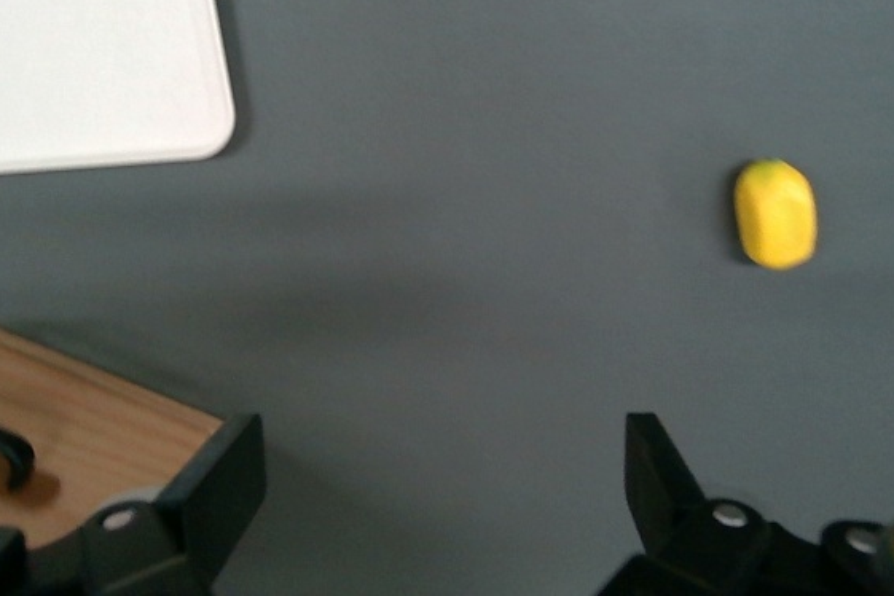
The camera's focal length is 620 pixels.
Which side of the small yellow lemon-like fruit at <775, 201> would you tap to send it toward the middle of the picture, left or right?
right

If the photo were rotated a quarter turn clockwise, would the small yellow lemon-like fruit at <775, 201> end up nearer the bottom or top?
bottom

